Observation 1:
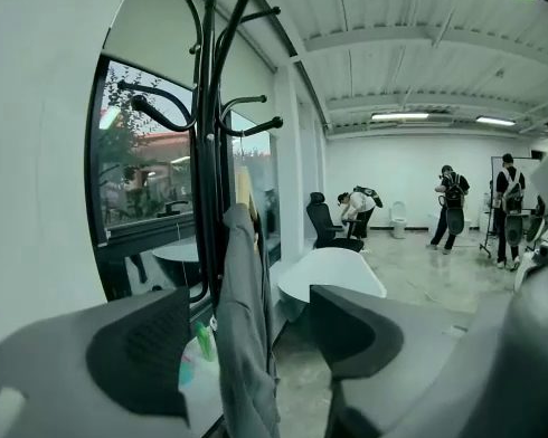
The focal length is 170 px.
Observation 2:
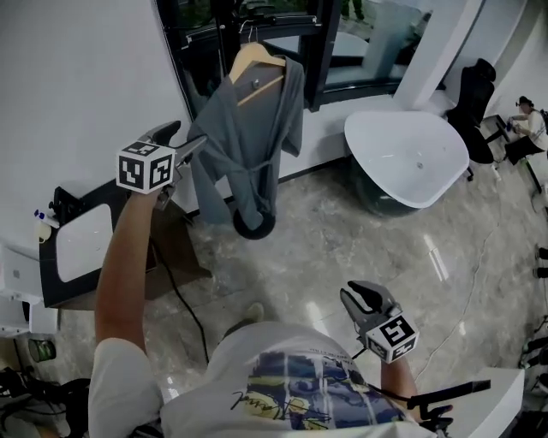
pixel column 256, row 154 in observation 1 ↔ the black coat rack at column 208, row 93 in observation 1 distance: 1.24 m
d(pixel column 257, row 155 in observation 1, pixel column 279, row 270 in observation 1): 1.11 m
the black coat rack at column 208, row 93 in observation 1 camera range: 0.21 m
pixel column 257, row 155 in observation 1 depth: 1.42 m
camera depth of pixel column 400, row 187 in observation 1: 3.64 m
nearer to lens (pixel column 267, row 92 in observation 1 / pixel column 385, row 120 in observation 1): pixel column 267, row 92 in observation 1
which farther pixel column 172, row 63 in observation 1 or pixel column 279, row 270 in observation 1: pixel column 279, row 270 in observation 1
